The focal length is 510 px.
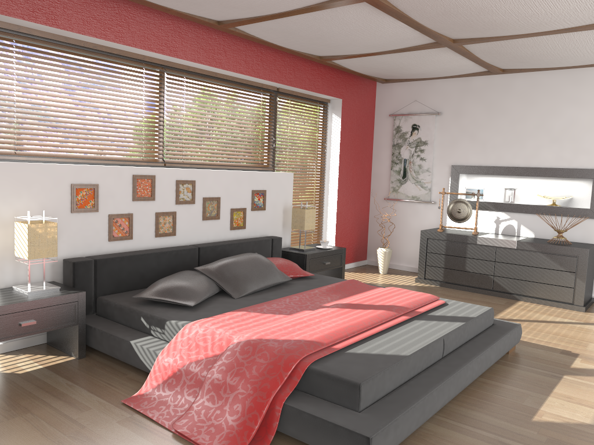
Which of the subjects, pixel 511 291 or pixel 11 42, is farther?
pixel 511 291

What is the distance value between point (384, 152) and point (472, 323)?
12.3 ft

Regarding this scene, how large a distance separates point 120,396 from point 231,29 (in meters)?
2.98

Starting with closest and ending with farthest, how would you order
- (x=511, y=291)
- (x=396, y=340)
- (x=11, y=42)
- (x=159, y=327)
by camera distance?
(x=396, y=340) → (x=159, y=327) → (x=11, y=42) → (x=511, y=291)

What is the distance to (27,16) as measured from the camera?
129 inches

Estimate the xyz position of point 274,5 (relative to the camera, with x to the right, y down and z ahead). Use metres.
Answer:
(-0.15, -1.49, 3.53)

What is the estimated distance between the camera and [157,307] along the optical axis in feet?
10.9

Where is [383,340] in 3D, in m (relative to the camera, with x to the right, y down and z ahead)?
(0.47, 0.65, 2.83)

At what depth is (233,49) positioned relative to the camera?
470cm

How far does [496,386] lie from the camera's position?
304 cm

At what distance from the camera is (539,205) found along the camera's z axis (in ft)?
18.4

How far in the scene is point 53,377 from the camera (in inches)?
115

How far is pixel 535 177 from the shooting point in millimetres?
5853

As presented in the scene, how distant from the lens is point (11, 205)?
3.22 metres

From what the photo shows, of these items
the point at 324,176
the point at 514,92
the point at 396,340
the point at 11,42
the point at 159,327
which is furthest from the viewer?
the point at 324,176

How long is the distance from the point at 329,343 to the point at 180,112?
9.19ft

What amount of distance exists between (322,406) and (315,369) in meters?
0.18

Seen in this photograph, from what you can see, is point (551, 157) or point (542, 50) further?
point (551, 157)

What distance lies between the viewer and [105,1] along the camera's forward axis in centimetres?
368

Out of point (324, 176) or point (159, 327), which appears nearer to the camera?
point (159, 327)

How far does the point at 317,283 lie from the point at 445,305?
107 cm

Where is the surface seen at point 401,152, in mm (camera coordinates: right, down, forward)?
(1330, -900, 6573)

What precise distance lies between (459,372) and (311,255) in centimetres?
243
